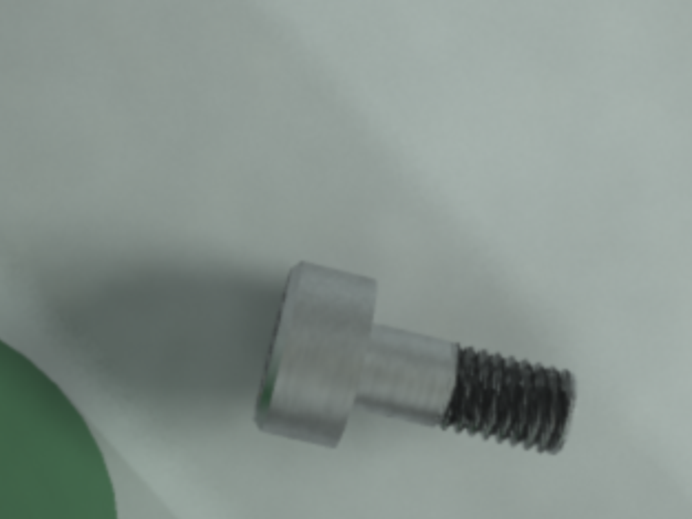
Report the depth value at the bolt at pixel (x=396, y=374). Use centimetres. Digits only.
20

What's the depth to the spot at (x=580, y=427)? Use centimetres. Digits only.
23

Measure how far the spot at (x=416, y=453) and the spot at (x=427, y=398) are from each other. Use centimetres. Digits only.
3

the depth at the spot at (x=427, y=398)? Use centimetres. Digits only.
20

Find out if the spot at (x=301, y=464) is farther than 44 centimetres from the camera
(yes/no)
No

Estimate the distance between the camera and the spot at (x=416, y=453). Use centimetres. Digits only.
23

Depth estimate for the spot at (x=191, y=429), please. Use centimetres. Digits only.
23

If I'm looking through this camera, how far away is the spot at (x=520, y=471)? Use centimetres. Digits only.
23

